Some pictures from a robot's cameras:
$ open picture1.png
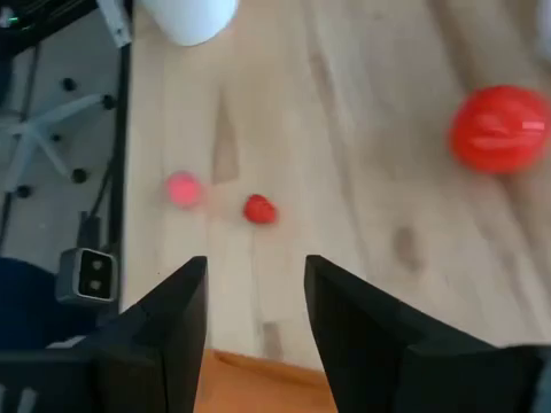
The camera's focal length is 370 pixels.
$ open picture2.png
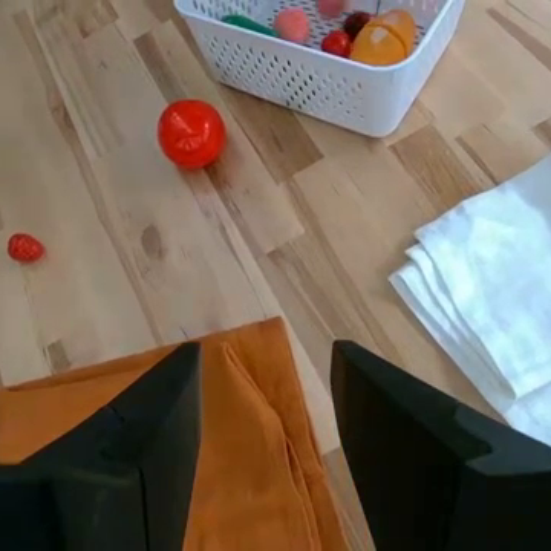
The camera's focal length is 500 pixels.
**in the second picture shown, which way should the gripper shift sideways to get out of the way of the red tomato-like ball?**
right

